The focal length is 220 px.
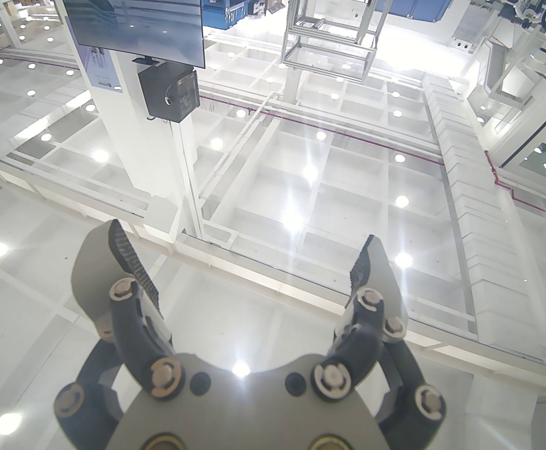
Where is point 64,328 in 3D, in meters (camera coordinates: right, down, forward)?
(-2.758, 1.373, 2.596)

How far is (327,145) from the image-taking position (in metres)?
4.420

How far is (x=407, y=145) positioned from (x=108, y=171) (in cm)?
560.6

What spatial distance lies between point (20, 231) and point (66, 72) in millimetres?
4039

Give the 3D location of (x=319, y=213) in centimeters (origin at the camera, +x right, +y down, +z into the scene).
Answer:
(73.7, -18.6, 363.5)

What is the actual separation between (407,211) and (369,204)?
67.3 centimetres

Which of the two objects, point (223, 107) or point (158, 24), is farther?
point (223, 107)

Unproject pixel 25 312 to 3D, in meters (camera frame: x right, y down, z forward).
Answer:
(-3.392, 1.213, 2.580)

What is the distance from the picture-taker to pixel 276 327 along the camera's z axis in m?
3.082

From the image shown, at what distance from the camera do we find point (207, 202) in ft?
10.878

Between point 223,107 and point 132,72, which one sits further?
point 223,107

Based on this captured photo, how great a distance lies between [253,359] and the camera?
2806 millimetres

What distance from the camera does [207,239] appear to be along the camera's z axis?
295.6 centimetres

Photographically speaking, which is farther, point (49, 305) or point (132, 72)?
point (49, 305)

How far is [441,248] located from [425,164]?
1791 millimetres

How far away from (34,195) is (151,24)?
4306 millimetres

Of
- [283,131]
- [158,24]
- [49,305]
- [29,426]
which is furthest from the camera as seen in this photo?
[283,131]

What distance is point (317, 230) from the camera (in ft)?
11.195

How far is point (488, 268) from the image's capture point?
2.833 meters

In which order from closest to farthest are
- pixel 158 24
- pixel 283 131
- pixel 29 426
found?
pixel 158 24 < pixel 29 426 < pixel 283 131

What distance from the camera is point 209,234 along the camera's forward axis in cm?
301.7

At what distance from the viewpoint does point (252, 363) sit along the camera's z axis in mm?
2775

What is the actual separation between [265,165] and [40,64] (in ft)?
20.611
